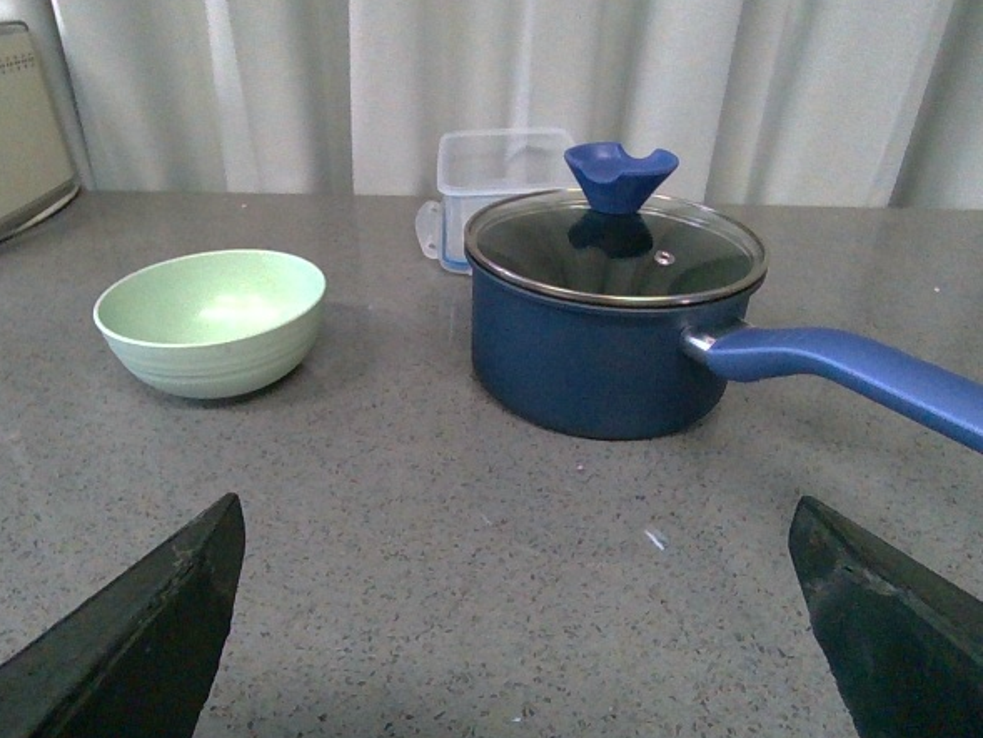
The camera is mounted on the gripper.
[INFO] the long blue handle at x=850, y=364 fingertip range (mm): 220
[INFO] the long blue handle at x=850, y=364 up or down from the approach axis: down
